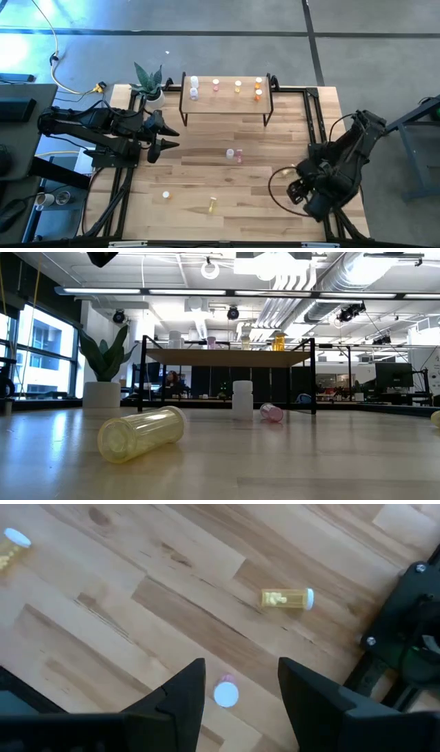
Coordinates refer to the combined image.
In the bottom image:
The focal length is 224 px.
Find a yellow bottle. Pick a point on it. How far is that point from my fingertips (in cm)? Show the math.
Where the fingertips would meet: pixel (245, 666), depth ≈ 10.9 cm
Yellow bottle: pixel (287, 598), depth ≈ 29.9 cm
Ahead = object depth − fingertip depth = 29.9 − 10.9 = 19.0 cm
Right of the fingertips ≈ 7.4 cm
Down from the fingertips ≈ -5.9 cm
Distance = √(ahead² + right² + down²) = √(19.0² + 7.4² + (-5.9)²) = 21.2 cm
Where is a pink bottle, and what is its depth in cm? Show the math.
Position in the image: (225, 693)
Opposite edges: (214, 690), (238, 690)
Span in the image = 238 − 214 = 24 px
Physical span ≈ 2.6 cm
Depth = focal length × physical span / span in the image = 224 × 2.6 / 24 = 24.3 cm
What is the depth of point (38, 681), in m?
0.308
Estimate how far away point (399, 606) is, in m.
0.272
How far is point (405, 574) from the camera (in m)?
0.278
